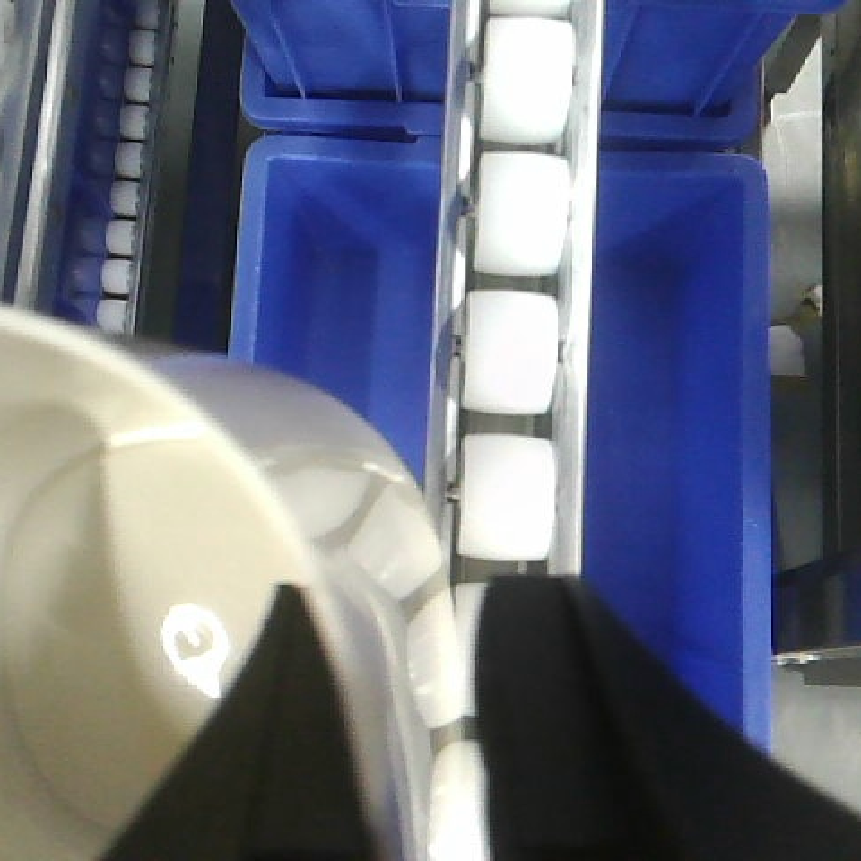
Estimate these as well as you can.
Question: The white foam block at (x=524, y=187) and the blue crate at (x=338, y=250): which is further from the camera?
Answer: The blue crate.

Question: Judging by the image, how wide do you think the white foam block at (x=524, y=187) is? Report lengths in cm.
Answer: 2.2 cm.

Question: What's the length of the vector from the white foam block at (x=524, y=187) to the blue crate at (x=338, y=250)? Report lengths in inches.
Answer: 20.2 in.

